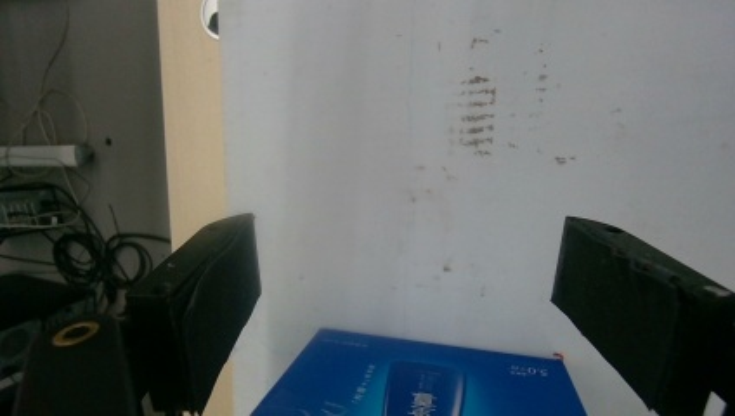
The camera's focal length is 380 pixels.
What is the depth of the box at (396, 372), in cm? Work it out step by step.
Actual size ≈ 25.1 cm
Edge pixels: (286, 372), (565, 372)
Apparent size = 565 − 286 = 279 px
Distance from the camera = focal length × actual size ÷ apparent size = 380 × 25.1 ÷ 279 = 34.2 cm
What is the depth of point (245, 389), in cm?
45.2
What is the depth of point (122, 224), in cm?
126.8
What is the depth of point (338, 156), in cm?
38.4
